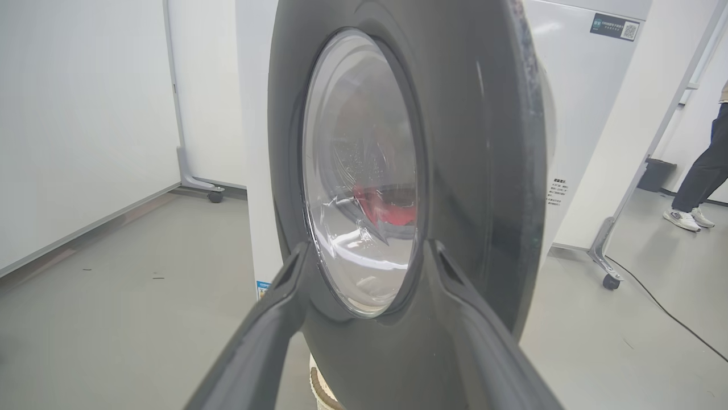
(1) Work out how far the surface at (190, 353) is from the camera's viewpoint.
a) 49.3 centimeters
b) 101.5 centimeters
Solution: a
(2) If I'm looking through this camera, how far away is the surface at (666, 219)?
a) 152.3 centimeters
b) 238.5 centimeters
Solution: a
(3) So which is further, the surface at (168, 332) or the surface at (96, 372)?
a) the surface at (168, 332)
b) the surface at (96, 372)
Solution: a
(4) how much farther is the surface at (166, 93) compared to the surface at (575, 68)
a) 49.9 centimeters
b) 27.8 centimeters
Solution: a
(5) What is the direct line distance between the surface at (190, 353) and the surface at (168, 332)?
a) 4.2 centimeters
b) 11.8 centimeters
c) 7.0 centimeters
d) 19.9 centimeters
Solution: c
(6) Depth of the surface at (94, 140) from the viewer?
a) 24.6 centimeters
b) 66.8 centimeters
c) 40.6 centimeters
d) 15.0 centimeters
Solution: b
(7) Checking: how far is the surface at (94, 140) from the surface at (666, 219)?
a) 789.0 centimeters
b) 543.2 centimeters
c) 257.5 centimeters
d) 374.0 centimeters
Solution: c
